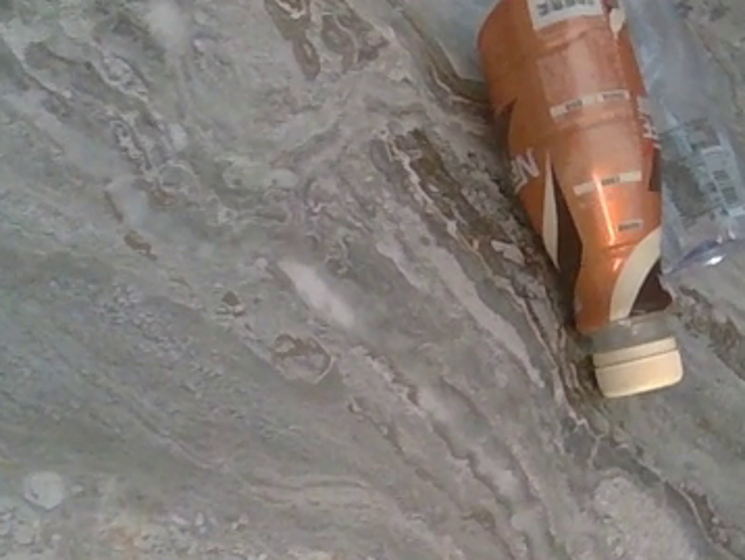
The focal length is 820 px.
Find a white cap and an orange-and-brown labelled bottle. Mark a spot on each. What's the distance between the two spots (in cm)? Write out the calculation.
White cap: pixel (644, 367), depth ≈ 31.3 cm
Orange-and-brown labelled bottle: pixel (569, 105), depth ≈ 30.5 cm
Offset in the image plane ≈ 10.3 cm
Depth offset = 31.3 - 30.5 = 0.8 cm
Total distance = √(offset in the image plane² + depth offset²) = √(10.3² + 0.8²) = 10.3 cm
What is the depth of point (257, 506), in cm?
24.8
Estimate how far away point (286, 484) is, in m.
0.26
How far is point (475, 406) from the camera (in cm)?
30.2
